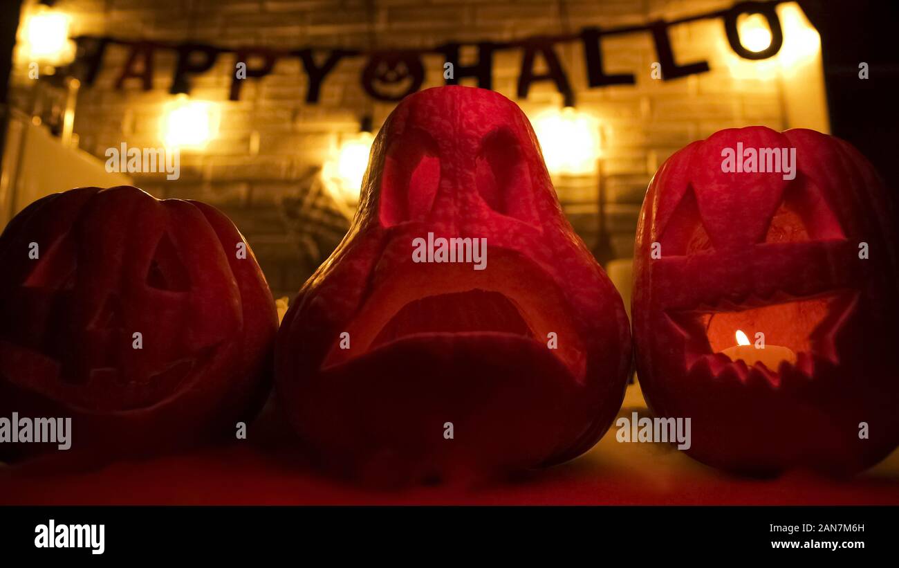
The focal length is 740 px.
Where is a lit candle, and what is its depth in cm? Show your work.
Location: (758, 353)
Edge pixels: (721, 351), (794, 360)
Size in the image = √((794 − 721)² + (360 − 351)²) = 74 px
Physical size ≈ 4.0 cm
Depth = focal length × physical size ÷ size in the image = 740 × 4.0 ÷ 74 = 40.0 cm
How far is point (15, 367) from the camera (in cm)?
40.2
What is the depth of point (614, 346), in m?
0.395
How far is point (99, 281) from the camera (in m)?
0.402
